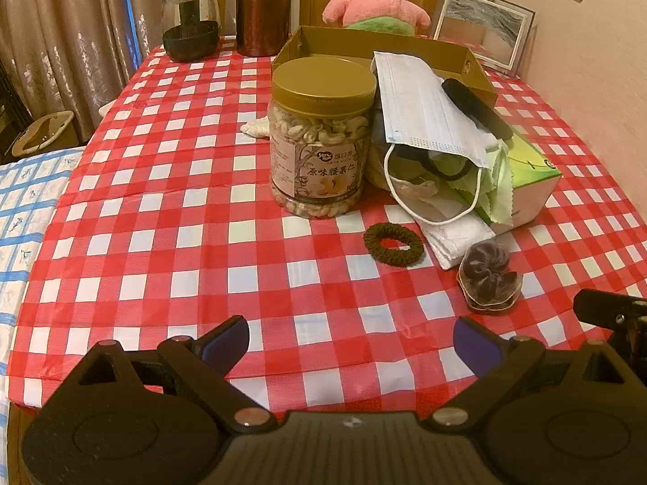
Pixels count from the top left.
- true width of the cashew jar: 0.090 metres
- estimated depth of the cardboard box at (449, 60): 0.587 metres
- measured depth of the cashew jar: 0.247 metres
